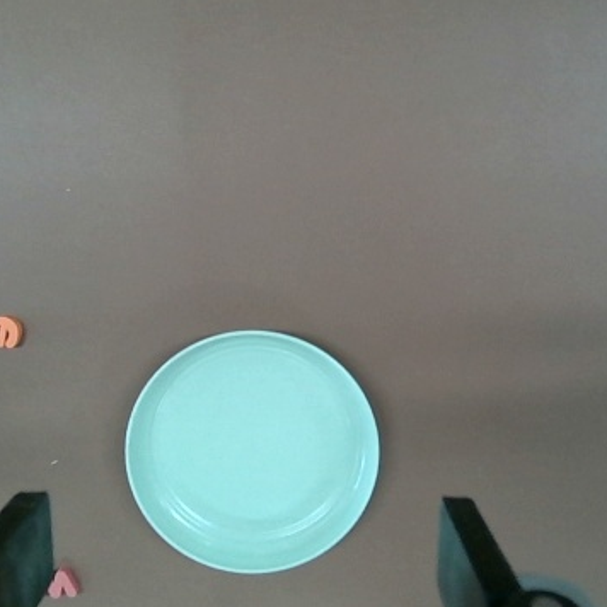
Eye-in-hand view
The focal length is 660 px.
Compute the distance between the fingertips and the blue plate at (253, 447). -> 0.38 m
